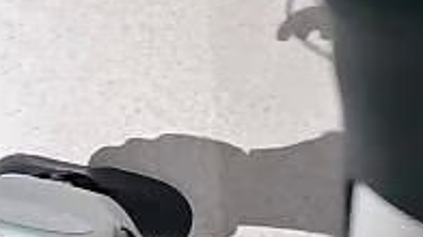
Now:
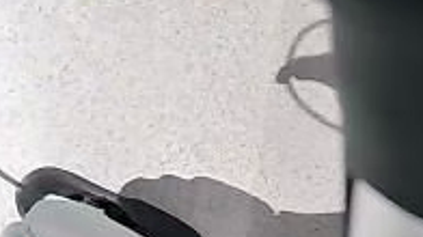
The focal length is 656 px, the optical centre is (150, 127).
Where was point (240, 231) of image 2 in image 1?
[211, 176]
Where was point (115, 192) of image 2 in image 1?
[84, 165]
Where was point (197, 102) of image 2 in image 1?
[141, 60]
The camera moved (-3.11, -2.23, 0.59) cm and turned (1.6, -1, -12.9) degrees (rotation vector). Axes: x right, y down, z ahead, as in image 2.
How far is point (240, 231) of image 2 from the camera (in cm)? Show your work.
Same point in image 1: (211, 176)
Lens distortion: small
Without the rotation = (211, 176) rotated by (-1.6, 1, 12.9) degrees = (208, 208)
Parallax in x = 208 − 240 = -32 px
Pixels from centre = 208 − 150 = 58 px
Depth = (focal length × move right − pixels from centre × move ahead) / parallax = (656 × (-3.11) − 58 × 0.59) / (-32) = (-2040.16 − 34.22) / (-32) = -2074.38 / (-32) = 64.8 cm
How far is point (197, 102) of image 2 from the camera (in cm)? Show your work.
Same point in image 1: (141, 60)
Lens distortion: small
Without the rotation = (141, 60) rotated by (-1.6, 1, 12.9) degrees = (165, 79)
Parallax in x = 165 − 197 = -32 px
Pixels from centre = 165 − 150 = 15 px
Depth = (focal length × move right − pixels from centre × move ahead) / parallax = (656 × (-3.11) − 15 × 0.59) / (-32) = (-2040.16 − 8.85) / (-32) = -2049.01 / (-32) = 64.0 cm
